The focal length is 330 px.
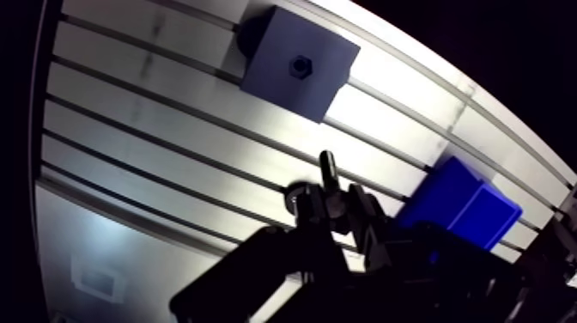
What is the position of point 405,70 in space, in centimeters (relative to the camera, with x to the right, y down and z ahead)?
(13.8, -10.0, 32.3)

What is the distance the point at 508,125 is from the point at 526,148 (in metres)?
0.068

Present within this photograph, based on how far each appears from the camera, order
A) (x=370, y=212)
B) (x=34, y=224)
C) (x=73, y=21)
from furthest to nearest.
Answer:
(x=34, y=224)
(x=73, y=21)
(x=370, y=212)

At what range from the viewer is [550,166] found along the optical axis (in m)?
0.392

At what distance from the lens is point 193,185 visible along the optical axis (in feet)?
1.275

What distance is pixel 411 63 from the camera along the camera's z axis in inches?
12.83

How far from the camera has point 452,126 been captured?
0.354 m

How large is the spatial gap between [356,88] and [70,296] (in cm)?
59.0

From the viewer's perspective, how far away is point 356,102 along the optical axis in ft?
1.120

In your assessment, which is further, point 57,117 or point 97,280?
point 97,280

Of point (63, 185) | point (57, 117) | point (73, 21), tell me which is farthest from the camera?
point (63, 185)

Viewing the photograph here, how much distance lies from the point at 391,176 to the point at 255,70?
8.83 inches

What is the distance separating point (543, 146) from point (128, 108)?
562 mm

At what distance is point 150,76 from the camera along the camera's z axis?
32.2 centimetres

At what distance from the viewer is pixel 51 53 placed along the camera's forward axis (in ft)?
0.993

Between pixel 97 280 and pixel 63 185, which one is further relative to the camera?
pixel 97 280

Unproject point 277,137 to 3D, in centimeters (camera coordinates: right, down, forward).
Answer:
(0.2, -3.0, 36.0)

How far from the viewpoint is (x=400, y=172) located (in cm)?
38.4

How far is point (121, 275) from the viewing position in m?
0.453

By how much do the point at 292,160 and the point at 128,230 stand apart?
23.9 cm

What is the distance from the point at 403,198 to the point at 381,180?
52 mm

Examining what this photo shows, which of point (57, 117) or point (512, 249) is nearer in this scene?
point (57, 117)

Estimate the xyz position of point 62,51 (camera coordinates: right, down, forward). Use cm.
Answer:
(-24.3, -12.8, 30.1)
